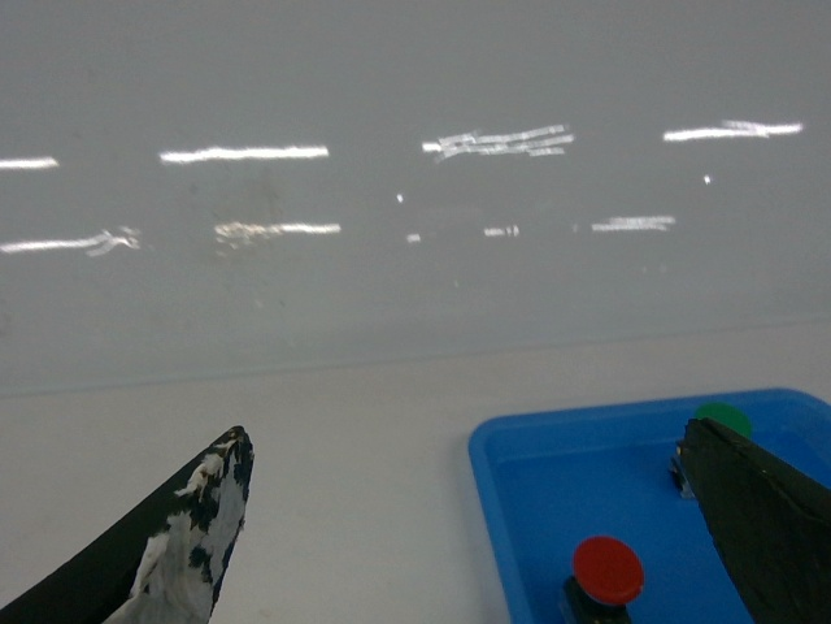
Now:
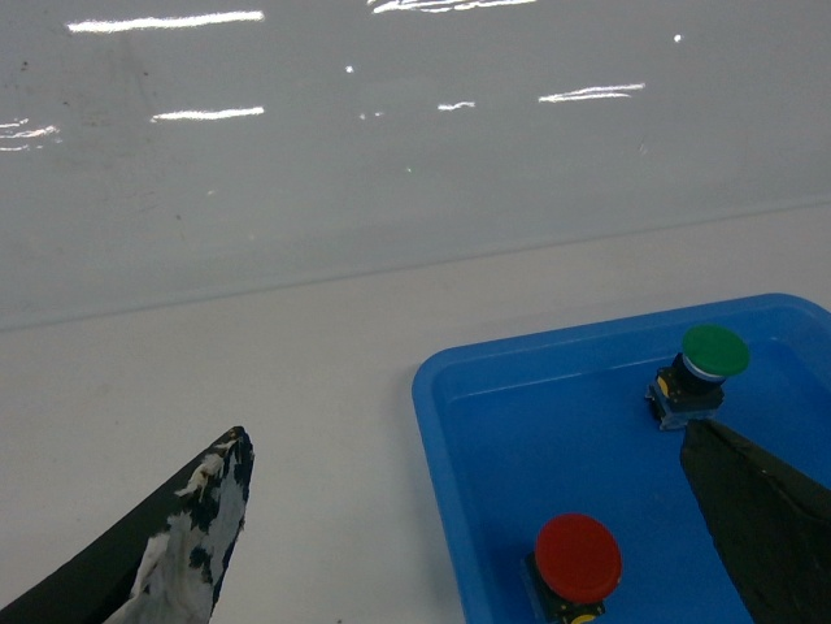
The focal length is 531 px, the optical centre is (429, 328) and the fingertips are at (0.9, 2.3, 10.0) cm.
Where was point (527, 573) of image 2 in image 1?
[565, 600]
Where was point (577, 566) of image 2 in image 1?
[606, 574]
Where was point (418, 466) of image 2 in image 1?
[472, 510]
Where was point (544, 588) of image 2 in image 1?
[580, 603]
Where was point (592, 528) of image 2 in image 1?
[619, 547]
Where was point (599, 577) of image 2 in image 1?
[625, 583]
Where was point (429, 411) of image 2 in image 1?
[482, 464]
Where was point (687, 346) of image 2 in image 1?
[699, 417]
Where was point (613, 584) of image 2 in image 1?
[636, 591]
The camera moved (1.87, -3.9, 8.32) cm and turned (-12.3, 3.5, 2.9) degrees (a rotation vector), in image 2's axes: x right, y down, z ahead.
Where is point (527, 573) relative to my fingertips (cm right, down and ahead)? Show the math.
In image 1: (565, 600)
Lens distortion: small
Without the rotation = (565, 600) rotated by (12.3, -3.5, -2.9) degrees = (531, 460)
Disparity in y = 460 − 573 = -113 px
Pixels from centre = 460 − 328 = 132 px
Depth = (focal length × move down − pixels from centre × move ahead) / disparity = (531 × (-3.9) − 132 × 8.32) / (-113) = (-2070.9 − 1098.24) / (-113) = -3169.14 / (-113) = 28.0 cm
Right of the camera = (x − centre x) × depth / focal length = (527 − 429) × 28.0 / 531 = 5.2 cm
Down from the camera = (y − centre y) × depth / focal length = (573 − 328) × 28.0 / 531 = 12.9 cm
From the fingertips = (right, down, depth) − fingertips = (5.2, 12.9, 28.0) − (0.9, 2.3, 10.0) = (4.3, 10.6, 18.0) cm
Between the fingers? no
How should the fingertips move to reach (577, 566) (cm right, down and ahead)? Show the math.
In image 1: (606, 574)
Lens distortion: small
Without the rotation = (606, 574) rotated by (12.3, -3.5, -2.9) degrees = (568, 436)
Disparity in y = 436 − 566 = -130 px
Pixels from centre = 436 − 328 = 108 px
Depth = (focal length × move down − pixels from centre × move ahead) / disparity = (531 × (-3.9) − 108 × 8.32) / (-130) = (-2070.9 − 898.56) / (-130) = -2969.46 / (-130) = 22.8 cm
Right of the camera = (x − centre x) × depth / focal length = (577 − 429) × 22.8 / 531 = 6.4 cm
Down from the camera = (y − centre y) × depth / focal length = (566 − 328) × 22.8 / 531 = 10.2 cm
From the fingertips = (right, down, depth) − fingertips = (6.4, 10.2, 22.8) − (0.9, 2.3, 10.0) = (5.5, 7.9, 12.8) cm
Between the fingers? no
